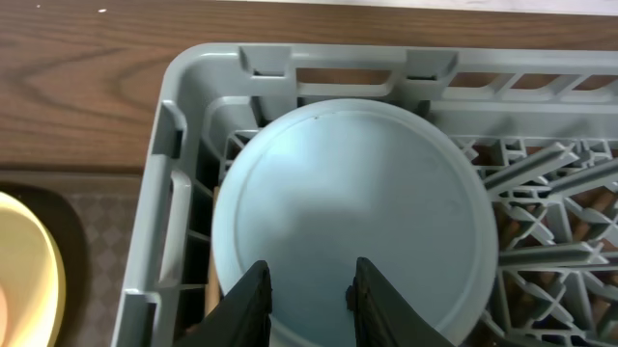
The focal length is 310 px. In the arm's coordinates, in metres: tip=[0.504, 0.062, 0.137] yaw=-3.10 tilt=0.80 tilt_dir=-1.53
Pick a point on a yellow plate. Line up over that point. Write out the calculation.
Yellow plate: pixel (33, 283)
Going straight down, the gripper lands at: (306, 291)
Offset right in the image ~ -0.196 m
Offset up in the image ~ 0.003 m
Image right, in the arm's axes = (cos(yaw), sin(yaw)) = (cos(-3.10), sin(-3.10)) = (-0.999, -0.042)
Image up, in the arm's axes = (-sin(yaw), cos(yaw)) = (0.042, -0.999)
Move = offset right * image right + offset up * image up = -0.196 * (-0.999, -0.042) + 0.003 * (0.042, -0.999) = (0.196, 0.005) m
Target = tip + move = (0.504, 0.062) + (0.196, 0.005) = (0.700, 0.067) m
Length of the move = sqrt(0.196**2 + 0.005**2) = 0.196 m
Already lined up (within 0.02 m)? 0.196 >= 0.02, so no
